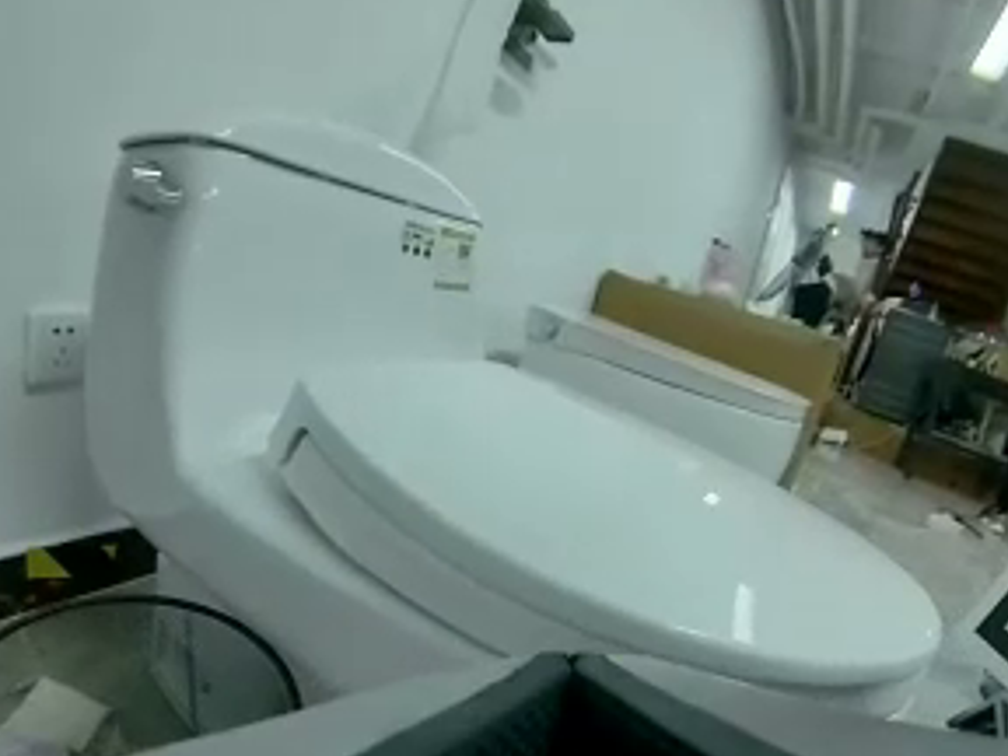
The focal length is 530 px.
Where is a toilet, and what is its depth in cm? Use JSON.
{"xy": [694, 400], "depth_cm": 110.2}
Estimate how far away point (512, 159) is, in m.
1.17
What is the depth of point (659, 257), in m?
2.31
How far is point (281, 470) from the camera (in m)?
0.32
